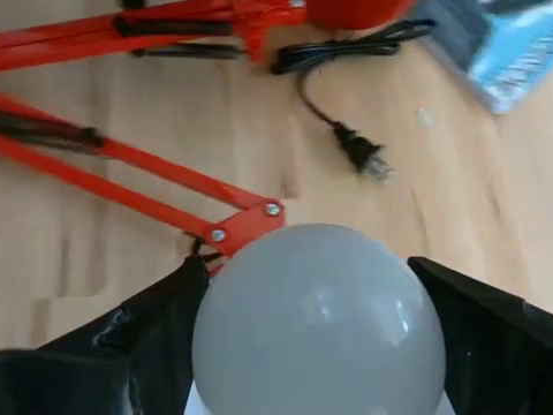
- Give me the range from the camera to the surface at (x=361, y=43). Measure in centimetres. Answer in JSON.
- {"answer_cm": 30.3}
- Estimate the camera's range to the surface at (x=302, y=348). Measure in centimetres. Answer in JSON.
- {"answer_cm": 7.5}
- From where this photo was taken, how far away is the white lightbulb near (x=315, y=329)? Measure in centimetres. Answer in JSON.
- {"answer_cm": 7.5}
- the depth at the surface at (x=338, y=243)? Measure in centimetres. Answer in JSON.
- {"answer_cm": 8.3}
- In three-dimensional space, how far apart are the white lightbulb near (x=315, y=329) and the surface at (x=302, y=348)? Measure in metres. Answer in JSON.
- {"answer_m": 0.005}
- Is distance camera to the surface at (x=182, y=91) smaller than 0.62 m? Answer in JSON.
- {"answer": true}
